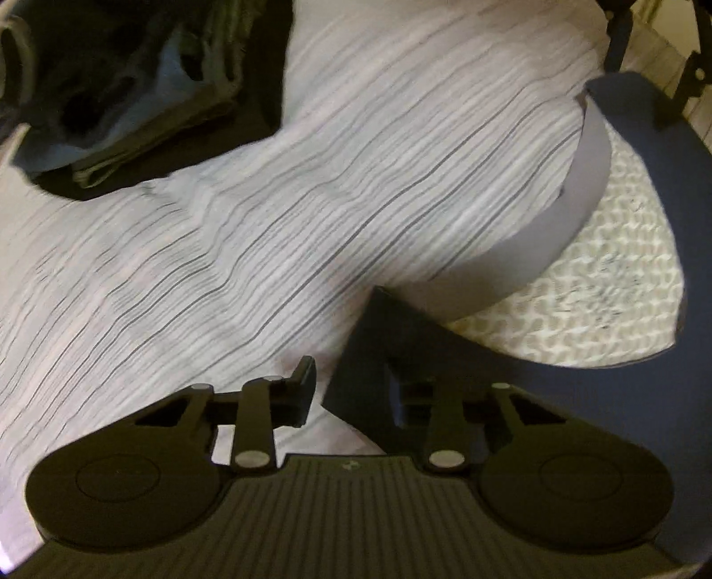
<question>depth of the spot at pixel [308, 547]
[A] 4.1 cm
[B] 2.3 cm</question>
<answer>[A]</answer>
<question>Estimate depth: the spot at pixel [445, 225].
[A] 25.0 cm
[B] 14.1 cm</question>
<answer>[B]</answer>
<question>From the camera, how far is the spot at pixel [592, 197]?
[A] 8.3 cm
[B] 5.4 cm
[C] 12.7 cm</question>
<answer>[C]</answer>
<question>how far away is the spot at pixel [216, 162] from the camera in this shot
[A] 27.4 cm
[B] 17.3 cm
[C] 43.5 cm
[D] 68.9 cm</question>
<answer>[B]</answer>
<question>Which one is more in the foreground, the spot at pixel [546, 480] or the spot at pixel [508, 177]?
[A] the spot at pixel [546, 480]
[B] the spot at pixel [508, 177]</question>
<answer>[A]</answer>
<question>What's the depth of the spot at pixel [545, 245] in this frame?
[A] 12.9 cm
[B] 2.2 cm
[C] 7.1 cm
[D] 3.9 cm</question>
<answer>[A]</answer>
